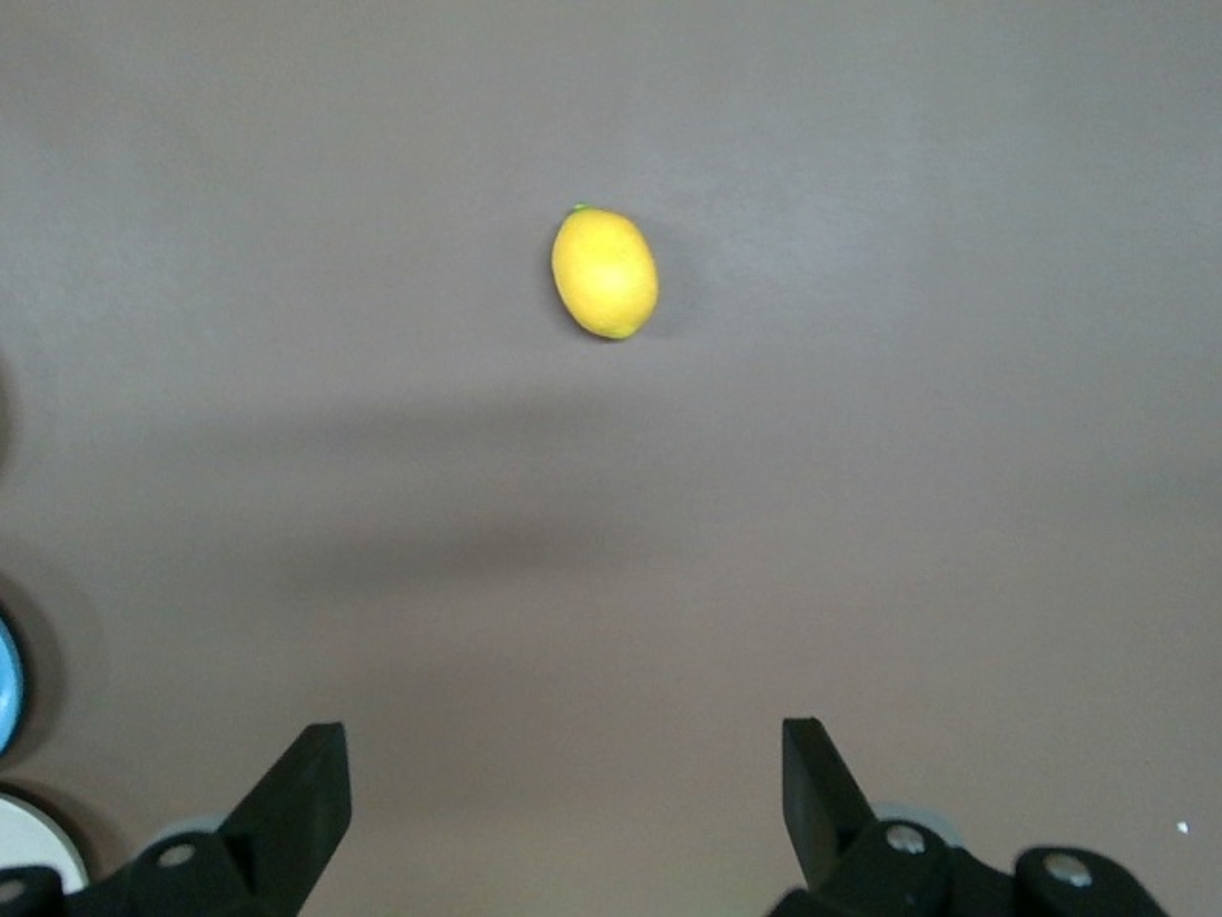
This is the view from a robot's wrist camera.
depth to the lemon ... 18 inches.
the lemon width, estimated ... 3 inches.
